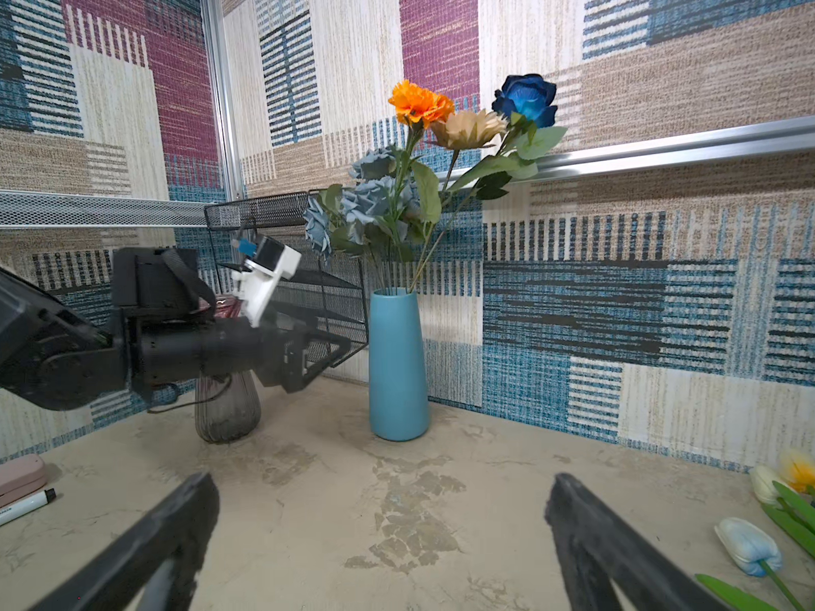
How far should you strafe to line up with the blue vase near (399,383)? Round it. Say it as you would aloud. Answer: Three centimetres right.
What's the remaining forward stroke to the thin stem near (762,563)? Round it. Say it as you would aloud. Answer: Eleven centimetres.
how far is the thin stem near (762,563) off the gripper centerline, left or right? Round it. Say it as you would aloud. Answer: Thirty-four centimetres right.
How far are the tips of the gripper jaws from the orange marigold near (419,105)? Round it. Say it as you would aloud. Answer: Thirty-seven centimetres.
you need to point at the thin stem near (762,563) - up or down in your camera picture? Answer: Down.
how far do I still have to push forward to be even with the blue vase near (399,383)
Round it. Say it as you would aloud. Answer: Thirty-five centimetres.
